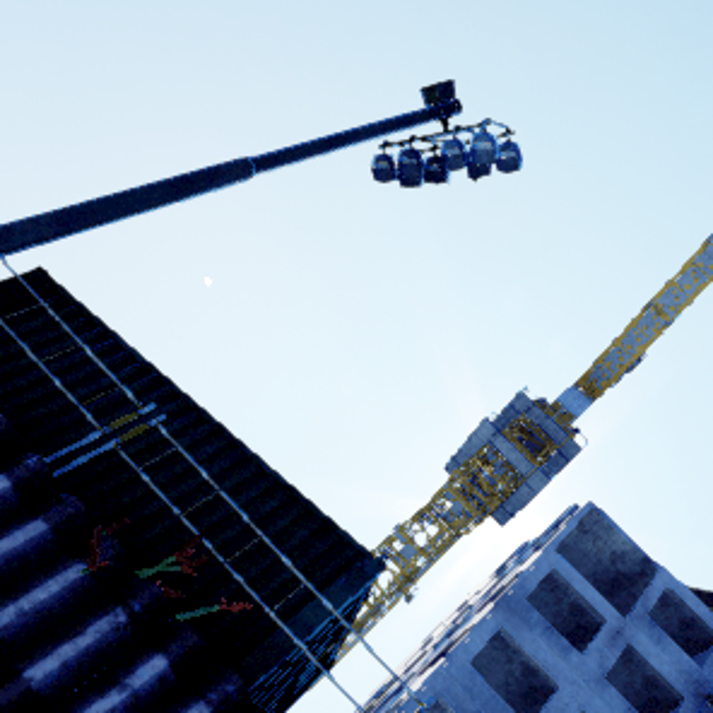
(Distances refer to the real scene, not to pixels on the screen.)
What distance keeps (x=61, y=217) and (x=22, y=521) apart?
463 cm

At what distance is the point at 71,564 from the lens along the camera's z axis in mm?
6017

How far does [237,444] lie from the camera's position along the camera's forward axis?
9121 millimetres

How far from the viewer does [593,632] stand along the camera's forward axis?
2957 cm

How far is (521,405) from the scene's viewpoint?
51640 millimetres

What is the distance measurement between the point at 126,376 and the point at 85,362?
1.72 ft

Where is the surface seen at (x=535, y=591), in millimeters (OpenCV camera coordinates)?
(7456, 9870, 30773)

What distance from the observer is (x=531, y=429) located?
173 feet

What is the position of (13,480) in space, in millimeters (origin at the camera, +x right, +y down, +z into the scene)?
(-2856, 1066, 6318)

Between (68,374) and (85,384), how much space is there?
241mm

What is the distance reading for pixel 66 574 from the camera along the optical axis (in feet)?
19.4

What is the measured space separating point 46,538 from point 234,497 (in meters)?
2.68

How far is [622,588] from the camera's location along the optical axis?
32893mm

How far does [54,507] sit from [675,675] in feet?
92.8

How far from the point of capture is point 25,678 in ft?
17.3

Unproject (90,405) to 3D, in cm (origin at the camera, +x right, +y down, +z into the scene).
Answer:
(-309, 64, 898)

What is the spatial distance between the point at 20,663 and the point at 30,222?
563 centimetres

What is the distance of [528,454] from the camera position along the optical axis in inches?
1927
